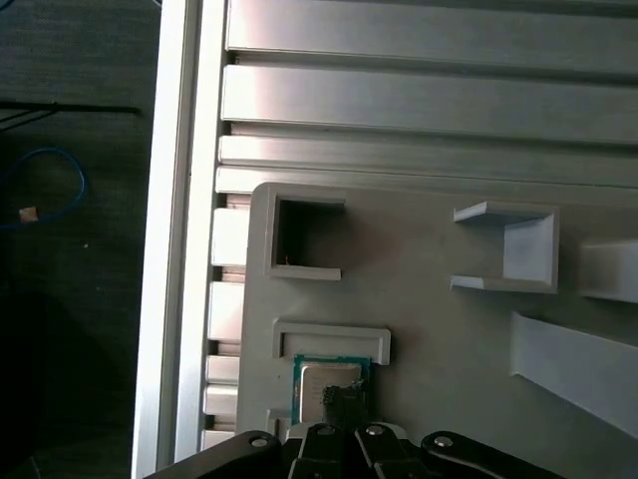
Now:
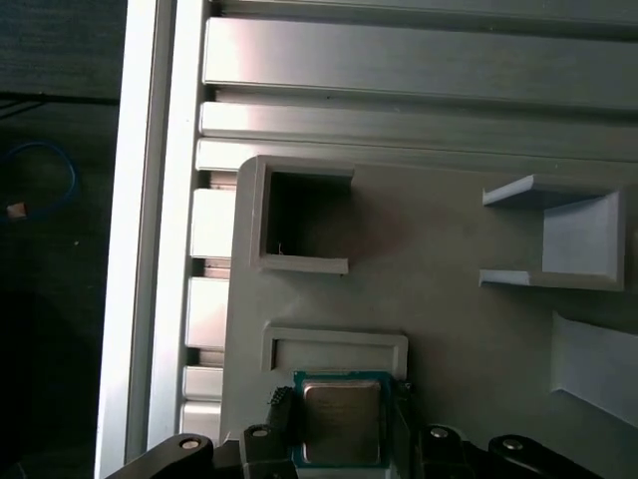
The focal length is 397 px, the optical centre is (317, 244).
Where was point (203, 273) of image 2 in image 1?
[221, 278]
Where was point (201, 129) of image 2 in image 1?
[220, 158]
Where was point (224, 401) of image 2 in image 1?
[241, 385]
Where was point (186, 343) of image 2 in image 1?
[209, 337]
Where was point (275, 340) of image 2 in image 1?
[283, 334]
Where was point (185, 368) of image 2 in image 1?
[208, 357]
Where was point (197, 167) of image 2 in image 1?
[217, 190]
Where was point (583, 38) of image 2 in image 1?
[539, 81]
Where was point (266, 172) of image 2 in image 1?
[276, 200]
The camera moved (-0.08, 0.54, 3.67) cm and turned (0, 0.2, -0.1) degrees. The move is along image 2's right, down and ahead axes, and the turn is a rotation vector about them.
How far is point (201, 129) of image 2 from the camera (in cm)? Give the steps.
In image 1: (220, 158)
Lens distortion: small
Without the rotation = (220, 158) rotated by (0, -0.2, 0.1) degrees = (219, 158)
Parallax in y = 158 − 129 = 29 px
Pixels from centre = 158 − 244 = -86 px
Depth = (focal length × move down − pixels from centre × move ahead) ÷ parallax = (397 × 0.54 − (-86) × 3.67) ÷ 29 = (214.38 − (-315.62)) ÷ 29 = 530 ÷ 29 = 18.3 cm
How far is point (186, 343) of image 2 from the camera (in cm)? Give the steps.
In image 1: (209, 337)
Lens distortion: small
Without the rotation = (209, 337) rotated by (0, -0.2, 0.1) degrees = (207, 337)
Parallax in x = 207 − 186 = 21 px
Pixels from centre = 207 − 317 = -110 px
Depth = (focal length × move right − pixels from centre × move ahead) ÷ parallax = (397 × (-0.08) − (-110) × 3.67) ÷ 21 = (-31.76 − (-403.7)) ÷ 21 = 371.94 ÷ 21 = 17.7 cm
